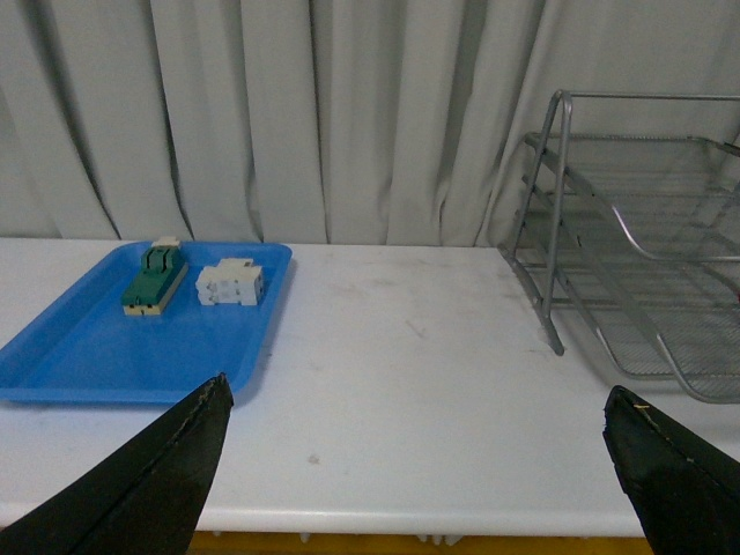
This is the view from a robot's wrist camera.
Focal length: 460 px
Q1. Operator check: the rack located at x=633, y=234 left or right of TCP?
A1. right

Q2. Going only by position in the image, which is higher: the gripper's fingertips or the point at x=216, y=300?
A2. the point at x=216, y=300

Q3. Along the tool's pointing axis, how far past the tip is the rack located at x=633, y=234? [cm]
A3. 29.4 cm

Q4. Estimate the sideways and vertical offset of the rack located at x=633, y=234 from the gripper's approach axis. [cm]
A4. right: 22.3 cm; down: 9.4 cm

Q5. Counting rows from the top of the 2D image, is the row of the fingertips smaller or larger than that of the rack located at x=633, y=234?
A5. larger

